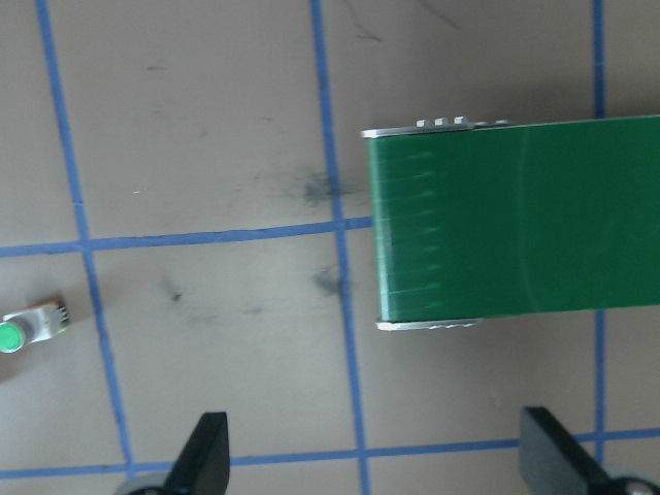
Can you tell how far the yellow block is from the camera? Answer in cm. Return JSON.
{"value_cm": null}
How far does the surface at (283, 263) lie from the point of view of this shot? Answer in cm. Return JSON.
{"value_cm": 45.3}
